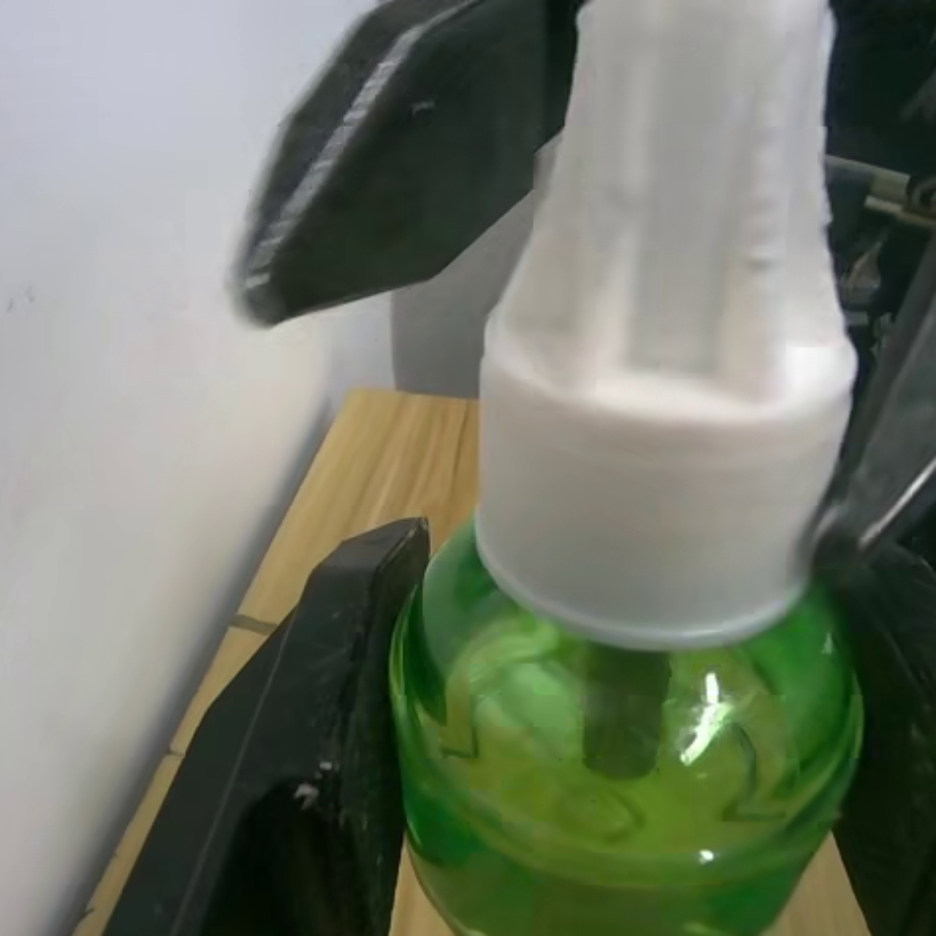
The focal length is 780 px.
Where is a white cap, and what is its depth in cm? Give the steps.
Pixel: (666, 374)
Edge pixels: (496, 315), (841, 328)
Apparent span = sqrt((841 - 496)**2 + (328 - 315)**2) = 345 px
Real span ~ 2.5 cm
Distance from the camera = focal length * real span / apparent span = 780 * 2.5 / 345 = 5.7 cm
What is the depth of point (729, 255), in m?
0.05
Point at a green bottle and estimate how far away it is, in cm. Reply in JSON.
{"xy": [640, 443], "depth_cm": 5.2}
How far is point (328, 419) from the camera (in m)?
0.57
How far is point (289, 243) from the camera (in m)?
0.06
